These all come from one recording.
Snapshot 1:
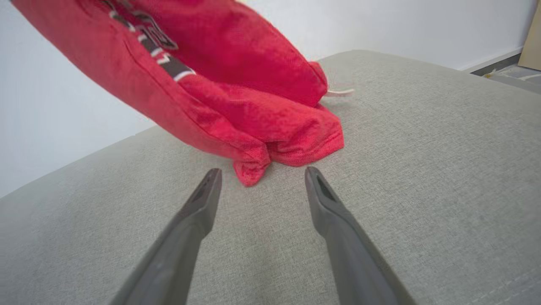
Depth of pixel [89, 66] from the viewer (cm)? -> Looks like 14.2 cm.
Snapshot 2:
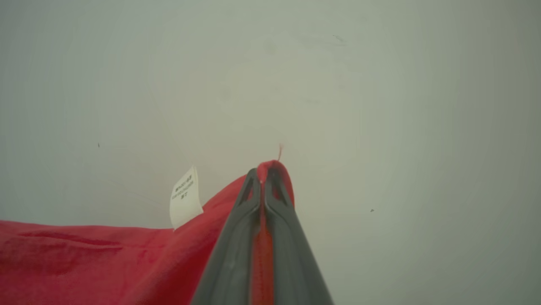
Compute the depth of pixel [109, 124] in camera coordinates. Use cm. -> 39.2 cm.
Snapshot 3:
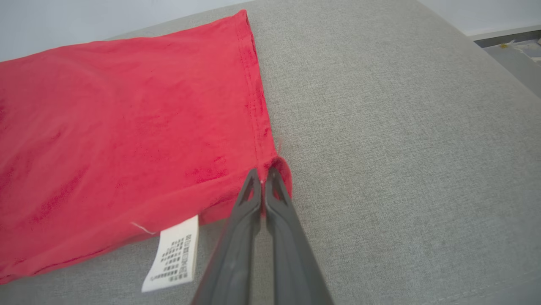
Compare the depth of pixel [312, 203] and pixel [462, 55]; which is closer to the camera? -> Pixel [312, 203] is in front.
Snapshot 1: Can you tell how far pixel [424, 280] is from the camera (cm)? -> 12.6 cm, roughly.
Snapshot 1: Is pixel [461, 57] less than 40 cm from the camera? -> no
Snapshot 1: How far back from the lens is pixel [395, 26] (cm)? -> Somewhere near 63.5 cm.
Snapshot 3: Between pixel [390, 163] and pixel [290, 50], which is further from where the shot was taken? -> Pixel [290, 50] is deeper.
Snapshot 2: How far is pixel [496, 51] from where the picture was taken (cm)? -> The depth is 31.4 cm.
